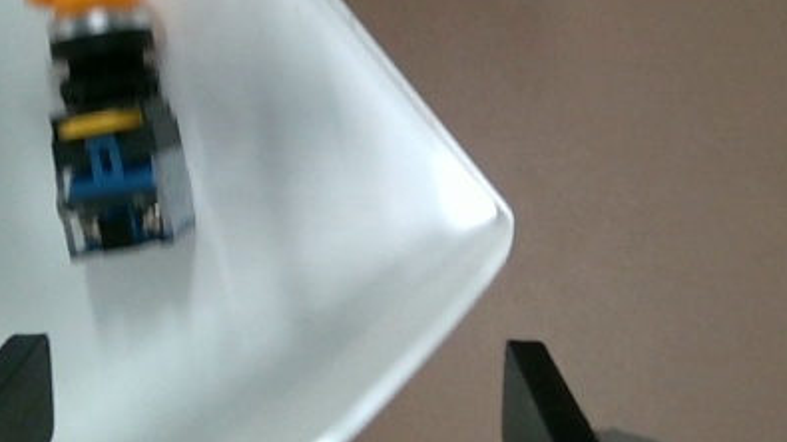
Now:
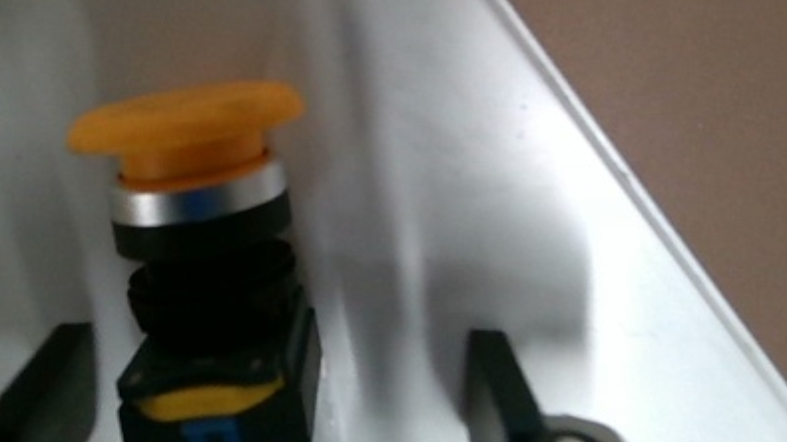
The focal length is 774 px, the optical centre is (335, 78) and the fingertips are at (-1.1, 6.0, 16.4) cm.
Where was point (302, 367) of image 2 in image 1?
[156, 119]
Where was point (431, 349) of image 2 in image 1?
[249, 153]
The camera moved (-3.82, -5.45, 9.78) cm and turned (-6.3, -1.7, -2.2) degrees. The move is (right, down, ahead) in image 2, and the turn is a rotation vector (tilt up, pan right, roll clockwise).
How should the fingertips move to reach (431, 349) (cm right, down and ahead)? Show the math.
Same point in image 1: (249, 153)
Lens distortion: small
Without the rotation = (249, 153) rotated by (6.3, 1.7, 2.2) degrees = (271, 65)
Parallax in y = 65 − 349 = -284 px
Pixels from centre = 65 − 78 = -13 px
Depth = (focal length × move down − pixels from centre × move ahead) / parallax = (774 × (-5.45) − (-13) × 9.78) / (-284) = (-4218.3 − (-127.14)) / (-284) = -4091.16 / (-284) = 14.4 cm
Right of the camera = (x − centre x) × depth / focal length = (431 − 335) × 14.4 / 774 = 1.8 cm
Down from the camera = (y − centre y) × depth / focal length = (349 − 78) × 14.4 / 774 = 5.0 cm
Offset = (right, down, depth) − fingertips = (1.8, 5.0, 14.4) − (-1.1, 6.0, 16.4) = (2.9, -1.0, -2.0) cm
Is that point where the fingertips would close? maybe
